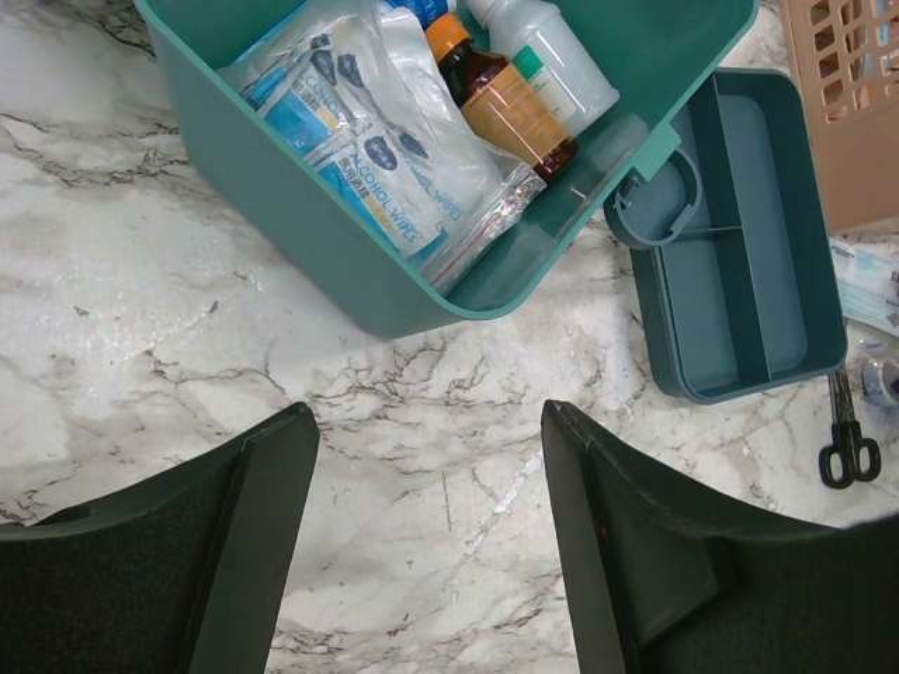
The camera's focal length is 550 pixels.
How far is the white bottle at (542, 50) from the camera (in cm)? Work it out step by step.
Physical size: about 3.7 cm
Opposite edges: (520, 71), (568, 26)
Apparent size = sqrt((568 - 520)^2 + (71 - 26)^2) = 66 px
Distance from the camera = focal length * physical size / apparent size = 550 * 3.7 / 66 = 30.8 cm
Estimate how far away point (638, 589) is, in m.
0.076
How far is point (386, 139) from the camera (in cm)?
20.8
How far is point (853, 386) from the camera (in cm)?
42.3
